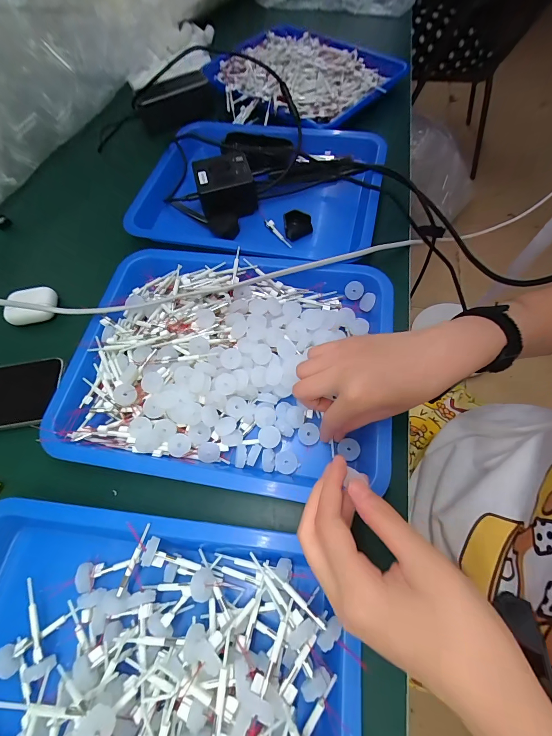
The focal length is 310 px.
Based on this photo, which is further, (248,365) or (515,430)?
(515,430)

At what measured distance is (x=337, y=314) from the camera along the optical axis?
34.5 centimetres

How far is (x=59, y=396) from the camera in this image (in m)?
0.323

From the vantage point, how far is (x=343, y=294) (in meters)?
0.378

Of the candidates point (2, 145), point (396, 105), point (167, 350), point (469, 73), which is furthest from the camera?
point (469, 73)

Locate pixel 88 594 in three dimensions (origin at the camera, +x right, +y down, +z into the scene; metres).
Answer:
(-0.153, 0.185, 0.256)

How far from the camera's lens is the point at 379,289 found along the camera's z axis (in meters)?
0.355

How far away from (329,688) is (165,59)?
0.984 meters

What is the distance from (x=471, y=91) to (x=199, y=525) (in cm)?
251.5

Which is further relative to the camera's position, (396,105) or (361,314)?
(396,105)

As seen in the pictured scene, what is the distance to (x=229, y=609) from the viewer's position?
242 millimetres

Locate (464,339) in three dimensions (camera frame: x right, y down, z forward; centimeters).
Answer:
(14.7, -2.2, 24.4)

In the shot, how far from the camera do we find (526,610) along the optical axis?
0.206 m

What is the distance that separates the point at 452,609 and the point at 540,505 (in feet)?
0.748

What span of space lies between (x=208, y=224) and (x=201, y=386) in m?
0.257

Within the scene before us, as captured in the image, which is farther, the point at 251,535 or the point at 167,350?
the point at 167,350

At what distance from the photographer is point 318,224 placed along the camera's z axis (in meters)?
0.527

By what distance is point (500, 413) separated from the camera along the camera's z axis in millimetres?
446

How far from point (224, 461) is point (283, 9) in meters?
0.948

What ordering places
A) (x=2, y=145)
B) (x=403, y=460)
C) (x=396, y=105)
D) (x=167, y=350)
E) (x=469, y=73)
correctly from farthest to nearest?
(x=469, y=73) → (x=396, y=105) → (x=2, y=145) → (x=167, y=350) → (x=403, y=460)

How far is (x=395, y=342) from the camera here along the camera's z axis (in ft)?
0.838

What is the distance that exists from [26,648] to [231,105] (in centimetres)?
74.1

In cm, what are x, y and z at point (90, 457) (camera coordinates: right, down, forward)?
(-17.0, 8.2, 28.8)
